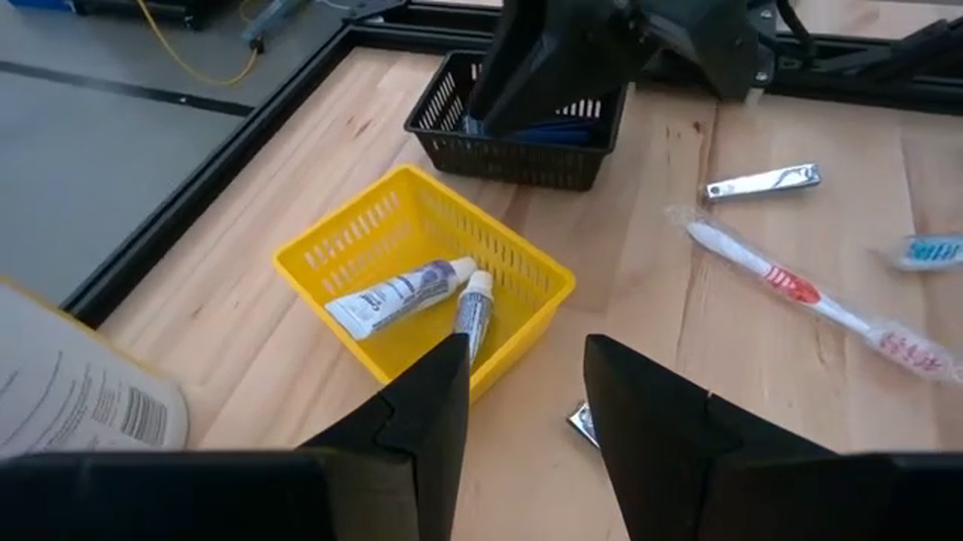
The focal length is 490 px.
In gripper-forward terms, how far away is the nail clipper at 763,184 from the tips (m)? That'd be 0.258 m.
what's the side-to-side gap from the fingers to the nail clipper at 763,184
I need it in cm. Something like 19.1 cm to the right.
